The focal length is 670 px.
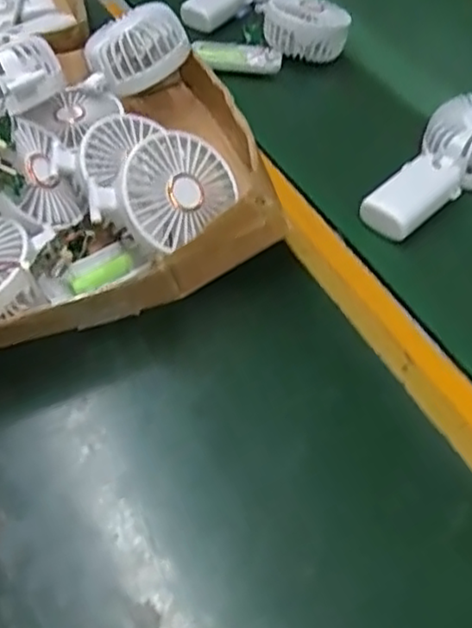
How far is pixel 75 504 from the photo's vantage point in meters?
0.385

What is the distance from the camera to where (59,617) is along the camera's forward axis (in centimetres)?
34.2

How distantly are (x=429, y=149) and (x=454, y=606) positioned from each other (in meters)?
0.389

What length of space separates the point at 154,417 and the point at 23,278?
124 mm

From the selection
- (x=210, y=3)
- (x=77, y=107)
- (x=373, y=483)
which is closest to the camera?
(x=373, y=483)

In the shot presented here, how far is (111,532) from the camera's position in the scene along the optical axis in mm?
374

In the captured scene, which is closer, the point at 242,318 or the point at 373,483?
the point at 373,483

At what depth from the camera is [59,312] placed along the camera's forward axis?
42.9 cm

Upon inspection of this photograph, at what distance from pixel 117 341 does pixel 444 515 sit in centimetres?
24.0

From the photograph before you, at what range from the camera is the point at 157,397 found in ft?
1.451

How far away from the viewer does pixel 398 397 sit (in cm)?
43.3

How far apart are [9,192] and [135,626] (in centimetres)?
29.9

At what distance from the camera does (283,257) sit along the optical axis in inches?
19.65

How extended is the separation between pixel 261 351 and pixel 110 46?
0.982 feet

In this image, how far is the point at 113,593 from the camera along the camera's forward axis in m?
0.349

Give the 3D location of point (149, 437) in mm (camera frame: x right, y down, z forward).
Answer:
(-55, 78, 420)

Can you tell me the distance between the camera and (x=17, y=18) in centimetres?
74.6

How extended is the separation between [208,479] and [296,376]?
0.094m

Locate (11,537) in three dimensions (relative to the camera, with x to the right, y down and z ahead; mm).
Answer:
(-127, 127, 374)

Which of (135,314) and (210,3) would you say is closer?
(135,314)

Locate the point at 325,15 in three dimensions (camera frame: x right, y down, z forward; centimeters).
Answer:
(9.3, -31.0, 71.9)

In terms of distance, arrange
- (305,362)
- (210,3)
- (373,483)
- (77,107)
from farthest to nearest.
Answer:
(210,3)
(77,107)
(305,362)
(373,483)

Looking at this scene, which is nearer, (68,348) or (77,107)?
(68,348)
